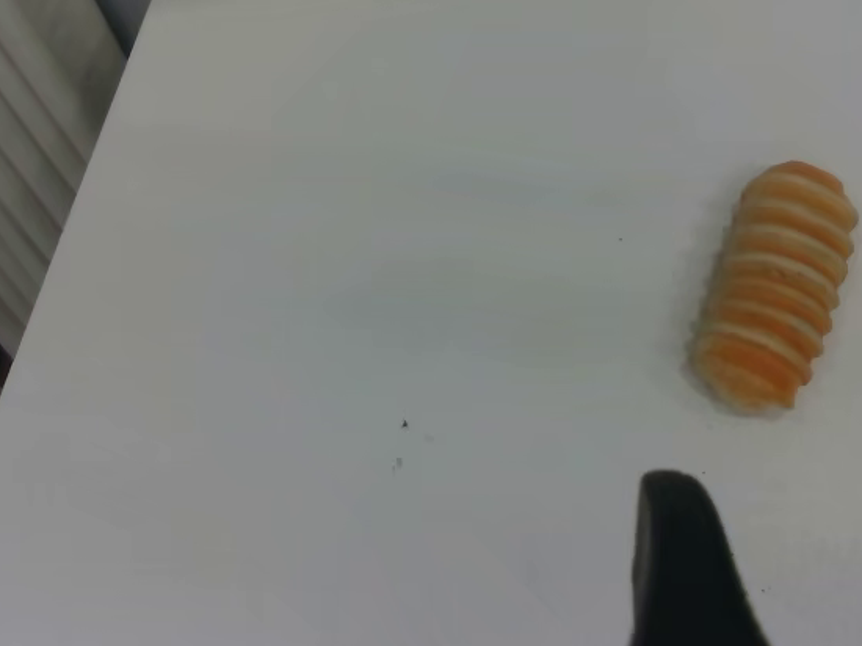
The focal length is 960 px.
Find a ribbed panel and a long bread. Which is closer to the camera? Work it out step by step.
Ribbed panel: at (27, 168), depth ≈ 72.6 cm
Long bread: at (775, 289), depth ≈ 48.3 cm
Compare the depths: 48.3 < 72.6
Answer: long bread
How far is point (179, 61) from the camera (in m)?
0.610
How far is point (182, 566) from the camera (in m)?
0.467
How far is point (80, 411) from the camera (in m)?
0.504
